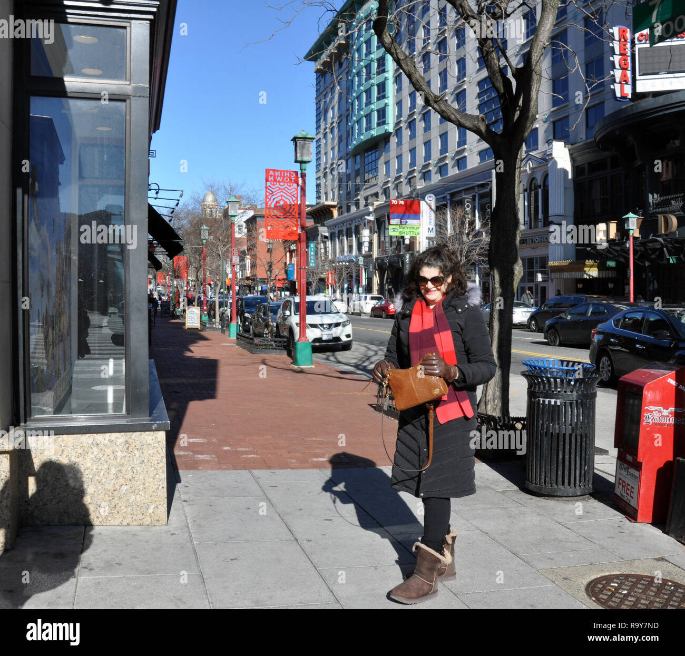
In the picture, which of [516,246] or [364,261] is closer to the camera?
[516,246]

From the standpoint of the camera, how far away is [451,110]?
25.1 ft

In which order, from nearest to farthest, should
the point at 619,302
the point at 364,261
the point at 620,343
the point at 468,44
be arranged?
the point at 620,343 → the point at 619,302 → the point at 468,44 → the point at 364,261

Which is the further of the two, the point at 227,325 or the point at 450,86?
the point at 450,86

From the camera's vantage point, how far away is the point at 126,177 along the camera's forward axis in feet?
16.9

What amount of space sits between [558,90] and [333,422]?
113ft

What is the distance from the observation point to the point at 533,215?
4372cm

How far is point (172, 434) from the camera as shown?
27.3 feet

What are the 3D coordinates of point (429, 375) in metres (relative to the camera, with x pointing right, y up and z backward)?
(0.47, -0.26, -3.80)

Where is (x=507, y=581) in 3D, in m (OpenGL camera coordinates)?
(0.98, -1.51, -4.24)

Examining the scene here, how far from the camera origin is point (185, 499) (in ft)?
18.9

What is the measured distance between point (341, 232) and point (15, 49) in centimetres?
7501

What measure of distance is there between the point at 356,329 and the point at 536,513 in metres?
26.1

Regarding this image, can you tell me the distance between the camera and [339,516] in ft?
17.9

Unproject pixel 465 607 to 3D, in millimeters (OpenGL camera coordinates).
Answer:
(667, -1516, -3861)

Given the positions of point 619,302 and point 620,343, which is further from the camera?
point 619,302

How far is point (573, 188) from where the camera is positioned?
4009 cm

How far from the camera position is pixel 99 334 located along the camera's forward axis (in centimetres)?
529

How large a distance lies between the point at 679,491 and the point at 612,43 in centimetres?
2906

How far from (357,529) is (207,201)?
5098 centimetres

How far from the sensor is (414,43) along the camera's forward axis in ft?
98.9

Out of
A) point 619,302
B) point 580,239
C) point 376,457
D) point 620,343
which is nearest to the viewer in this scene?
point 376,457
